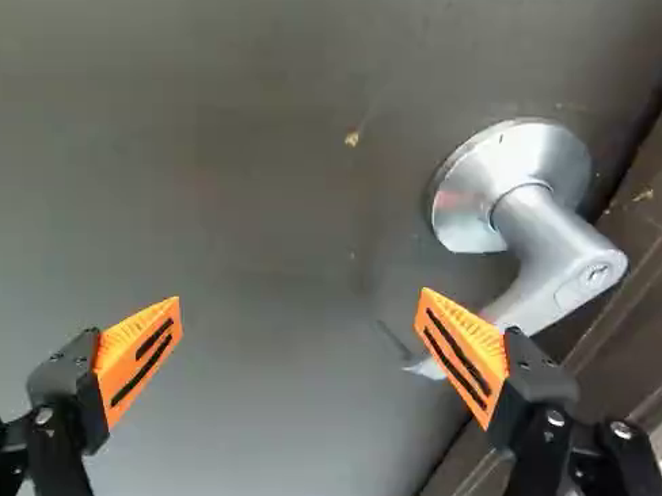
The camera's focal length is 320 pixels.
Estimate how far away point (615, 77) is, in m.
0.150
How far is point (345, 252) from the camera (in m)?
0.205
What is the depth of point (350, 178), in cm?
17.7
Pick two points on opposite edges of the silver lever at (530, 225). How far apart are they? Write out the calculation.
Real span ≈ 9.0 cm
Endpoints: (479, 134), (576, 308)
Span in the image = √((576 − 479)² + (308 − 134)²) = 199 px
